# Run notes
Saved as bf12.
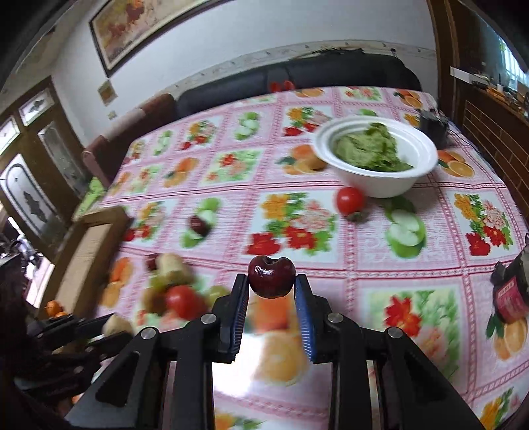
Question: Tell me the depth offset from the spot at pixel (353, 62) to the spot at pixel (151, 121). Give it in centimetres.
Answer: 39.5 centimeters farther.

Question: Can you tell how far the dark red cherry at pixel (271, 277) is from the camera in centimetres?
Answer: Somewhere near 11.5 centimeters.

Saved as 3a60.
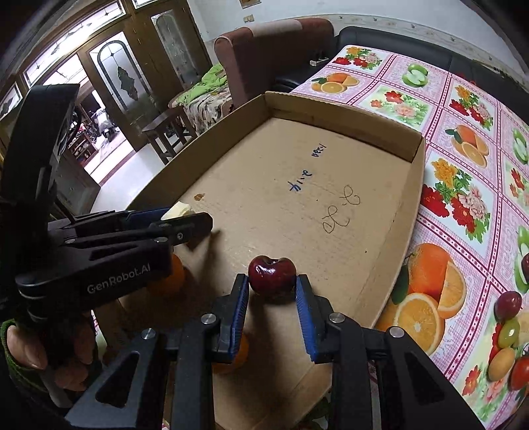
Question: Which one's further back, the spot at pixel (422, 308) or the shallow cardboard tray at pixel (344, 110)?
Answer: The shallow cardboard tray at pixel (344, 110) is farther.

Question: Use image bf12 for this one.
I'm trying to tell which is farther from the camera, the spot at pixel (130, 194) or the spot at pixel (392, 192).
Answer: I'd go with the spot at pixel (130, 194).

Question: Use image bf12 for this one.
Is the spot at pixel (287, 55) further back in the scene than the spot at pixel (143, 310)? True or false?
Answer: true

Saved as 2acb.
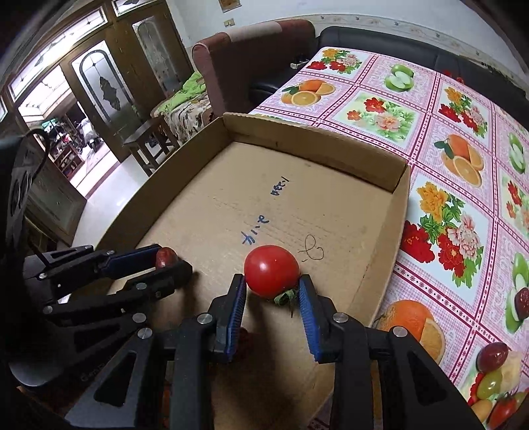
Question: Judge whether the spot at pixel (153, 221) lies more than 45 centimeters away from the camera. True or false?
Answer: false

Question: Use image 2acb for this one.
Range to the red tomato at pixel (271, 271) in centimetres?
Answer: Roughly 10.7 centimeters.

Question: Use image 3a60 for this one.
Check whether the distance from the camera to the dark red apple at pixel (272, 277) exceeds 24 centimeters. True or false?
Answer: false

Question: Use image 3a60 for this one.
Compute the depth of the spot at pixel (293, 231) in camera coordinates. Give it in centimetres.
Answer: It's roughly 15.3 centimeters from the lens.

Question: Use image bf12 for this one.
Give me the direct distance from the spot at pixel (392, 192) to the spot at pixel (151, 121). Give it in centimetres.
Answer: Estimated: 178.0 centimeters.

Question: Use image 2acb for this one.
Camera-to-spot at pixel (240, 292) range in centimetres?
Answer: It's roughly 10.1 centimeters from the lens.

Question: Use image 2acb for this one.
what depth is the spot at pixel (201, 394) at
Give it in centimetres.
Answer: That's 3.9 centimeters.

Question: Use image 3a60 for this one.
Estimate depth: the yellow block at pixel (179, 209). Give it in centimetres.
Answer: Close to 15.1 centimeters.

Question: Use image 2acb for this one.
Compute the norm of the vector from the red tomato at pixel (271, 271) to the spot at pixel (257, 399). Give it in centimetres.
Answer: Just about 8.6 centimeters.

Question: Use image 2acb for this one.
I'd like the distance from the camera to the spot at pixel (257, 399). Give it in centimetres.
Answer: I'd estimate 9.4 centimeters.

